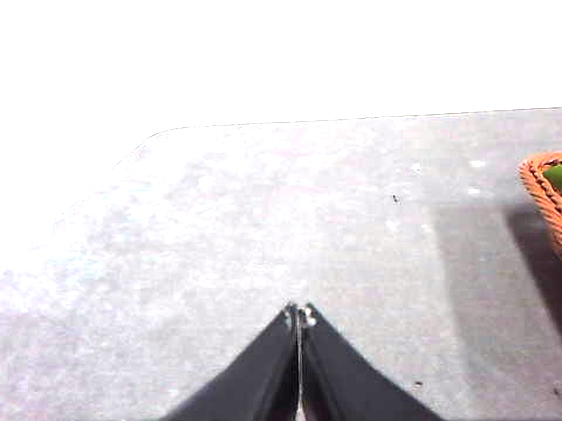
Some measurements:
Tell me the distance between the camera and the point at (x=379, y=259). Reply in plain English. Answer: 0.416 meters from the camera.
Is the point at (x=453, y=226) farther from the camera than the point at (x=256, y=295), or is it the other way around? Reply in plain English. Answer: The point at (x=453, y=226), by depth.
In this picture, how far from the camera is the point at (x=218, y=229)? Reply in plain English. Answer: Depth: 0.488 meters.
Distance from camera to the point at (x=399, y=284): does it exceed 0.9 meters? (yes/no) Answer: no
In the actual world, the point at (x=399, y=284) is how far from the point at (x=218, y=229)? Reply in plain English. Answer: Looks like 0.181 meters.
